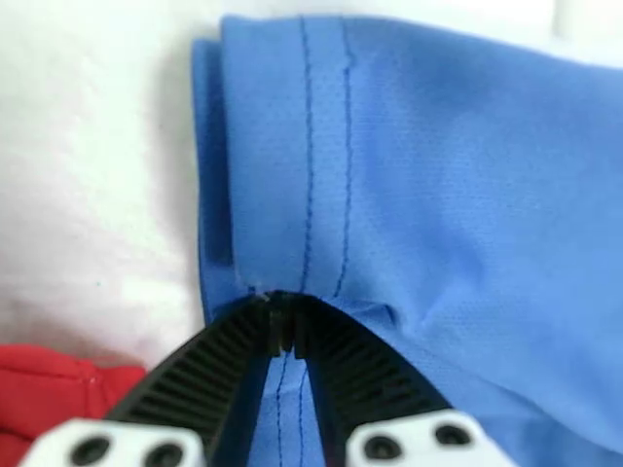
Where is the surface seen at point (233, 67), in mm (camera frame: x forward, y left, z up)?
(99, 18, 37)

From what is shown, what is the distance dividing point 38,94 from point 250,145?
0.168 ft

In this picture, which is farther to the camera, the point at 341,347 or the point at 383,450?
the point at 341,347

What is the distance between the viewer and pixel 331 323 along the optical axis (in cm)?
11.0

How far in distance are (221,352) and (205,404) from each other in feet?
0.047

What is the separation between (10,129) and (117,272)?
4.6 cm

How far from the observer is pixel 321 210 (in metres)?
0.107

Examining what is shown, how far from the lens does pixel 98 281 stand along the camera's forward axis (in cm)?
13.0

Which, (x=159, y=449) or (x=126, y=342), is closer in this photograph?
(x=159, y=449)

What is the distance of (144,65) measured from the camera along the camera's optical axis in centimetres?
10.2

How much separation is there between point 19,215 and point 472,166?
4.81 inches

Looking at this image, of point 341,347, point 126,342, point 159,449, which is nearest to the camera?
point 159,449

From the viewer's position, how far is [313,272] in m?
0.117

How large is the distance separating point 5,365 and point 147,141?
7.3 centimetres

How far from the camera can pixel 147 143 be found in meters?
0.110

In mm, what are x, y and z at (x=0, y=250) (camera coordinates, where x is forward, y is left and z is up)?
(123, 87, -5)

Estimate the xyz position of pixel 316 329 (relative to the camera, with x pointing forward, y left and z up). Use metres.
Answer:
(0.109, -0.001, -0.024)

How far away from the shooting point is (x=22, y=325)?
0.137 meters

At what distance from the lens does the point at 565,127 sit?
12.0cm

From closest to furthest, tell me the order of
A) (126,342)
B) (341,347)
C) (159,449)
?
(159,449)
(341,347)
(126,342)

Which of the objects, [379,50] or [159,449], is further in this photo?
[379,50]

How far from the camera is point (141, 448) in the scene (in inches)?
2.86

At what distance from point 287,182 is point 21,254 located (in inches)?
3.18
